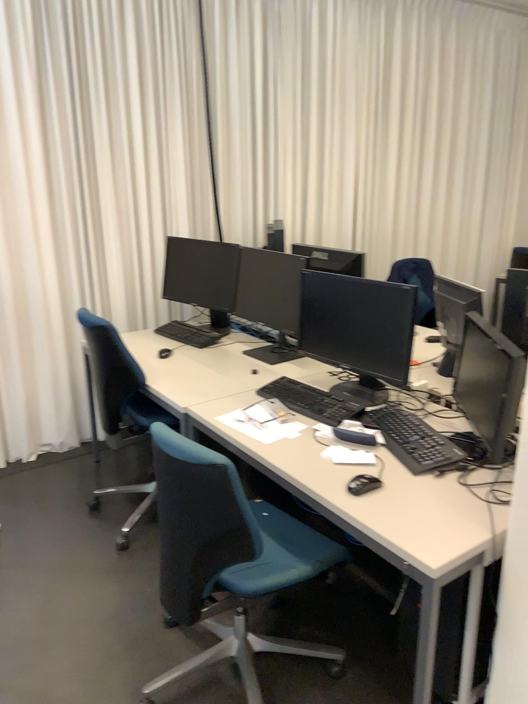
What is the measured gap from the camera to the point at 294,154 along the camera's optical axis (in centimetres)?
397

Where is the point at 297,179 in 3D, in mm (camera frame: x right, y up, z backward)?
(235, 1140, -4027)

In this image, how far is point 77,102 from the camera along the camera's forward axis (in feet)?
10.3

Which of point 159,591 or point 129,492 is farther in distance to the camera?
point 129,492

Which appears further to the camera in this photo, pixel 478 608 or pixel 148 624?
pixel 148 624

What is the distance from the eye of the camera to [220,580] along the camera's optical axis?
1745 millimetres

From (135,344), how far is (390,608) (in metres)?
1.77

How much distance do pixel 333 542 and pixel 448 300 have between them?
1.14 metres

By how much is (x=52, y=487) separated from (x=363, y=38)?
3.56 meters

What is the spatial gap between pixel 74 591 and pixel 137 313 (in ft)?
5.75

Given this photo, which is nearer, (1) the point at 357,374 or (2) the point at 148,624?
(2) the point at 148,624

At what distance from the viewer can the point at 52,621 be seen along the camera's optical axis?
2.16 meters

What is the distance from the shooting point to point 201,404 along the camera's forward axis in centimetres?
229

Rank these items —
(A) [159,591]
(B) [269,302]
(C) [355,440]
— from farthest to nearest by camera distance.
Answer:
(B) [269,302] → (C) [355,440] → (A) [159,591]

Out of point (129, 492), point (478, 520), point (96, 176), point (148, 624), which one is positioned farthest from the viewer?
point (96, 176)

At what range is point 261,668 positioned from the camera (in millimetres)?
1982

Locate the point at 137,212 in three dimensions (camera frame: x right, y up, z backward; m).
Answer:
(-0.74, 0.78, -3.46)

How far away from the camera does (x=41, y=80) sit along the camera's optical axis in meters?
3.02

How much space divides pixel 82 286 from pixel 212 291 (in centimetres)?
82

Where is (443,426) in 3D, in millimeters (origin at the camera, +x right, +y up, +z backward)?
(627, -286, -2039)

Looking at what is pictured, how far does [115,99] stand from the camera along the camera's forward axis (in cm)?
324

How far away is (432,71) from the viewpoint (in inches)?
178

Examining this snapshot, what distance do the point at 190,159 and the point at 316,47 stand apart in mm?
1222
